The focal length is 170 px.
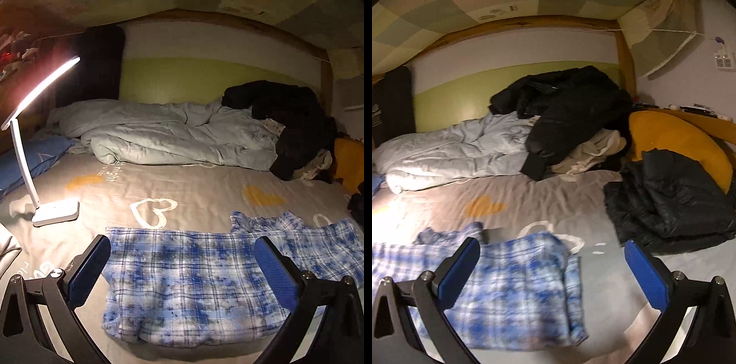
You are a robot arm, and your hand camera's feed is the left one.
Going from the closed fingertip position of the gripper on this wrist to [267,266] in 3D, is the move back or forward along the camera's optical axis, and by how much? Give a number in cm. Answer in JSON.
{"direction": "back", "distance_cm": 4.3}

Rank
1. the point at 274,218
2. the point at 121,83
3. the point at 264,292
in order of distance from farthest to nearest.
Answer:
the point at 121,83, the point at 274,218, the point at 264,292

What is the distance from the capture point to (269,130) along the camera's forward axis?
2.507ft

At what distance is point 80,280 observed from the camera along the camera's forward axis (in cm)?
6.5

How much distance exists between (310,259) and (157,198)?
0.40 meters

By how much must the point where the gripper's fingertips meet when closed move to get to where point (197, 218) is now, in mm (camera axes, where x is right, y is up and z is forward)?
(37, -48, 274)

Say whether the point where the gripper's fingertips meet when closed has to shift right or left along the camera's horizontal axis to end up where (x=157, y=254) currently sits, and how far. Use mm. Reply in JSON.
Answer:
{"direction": "left", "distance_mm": 38}

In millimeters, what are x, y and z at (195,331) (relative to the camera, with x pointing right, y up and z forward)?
(17, -177, 147)

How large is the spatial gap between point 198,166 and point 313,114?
64.7 centimetres

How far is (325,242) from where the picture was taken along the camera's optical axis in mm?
260

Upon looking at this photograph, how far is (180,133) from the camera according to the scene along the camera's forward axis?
835mm

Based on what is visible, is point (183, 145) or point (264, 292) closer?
point (264, 292)

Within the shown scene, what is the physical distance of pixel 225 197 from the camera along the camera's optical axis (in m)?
0.49

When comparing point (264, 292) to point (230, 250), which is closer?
point (264, 292)

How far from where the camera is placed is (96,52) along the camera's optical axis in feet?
2.42

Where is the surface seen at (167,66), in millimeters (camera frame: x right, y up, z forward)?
(-85, 700, 868)

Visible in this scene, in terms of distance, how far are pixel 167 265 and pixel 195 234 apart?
78 millimetres

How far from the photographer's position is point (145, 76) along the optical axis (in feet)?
2.94

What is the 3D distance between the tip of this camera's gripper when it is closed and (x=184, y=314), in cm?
13.3

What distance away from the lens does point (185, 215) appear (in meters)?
0.41

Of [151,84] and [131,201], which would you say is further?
[151,84]

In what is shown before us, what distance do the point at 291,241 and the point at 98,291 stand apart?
1.142 feet

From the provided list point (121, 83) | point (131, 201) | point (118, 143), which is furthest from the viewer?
point (121, 83)

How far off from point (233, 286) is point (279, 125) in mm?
792

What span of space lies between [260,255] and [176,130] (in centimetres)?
80.1

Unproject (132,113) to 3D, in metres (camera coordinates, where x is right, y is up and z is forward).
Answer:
(-0.254, 0.352, 0.811)

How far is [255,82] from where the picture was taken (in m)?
0.75
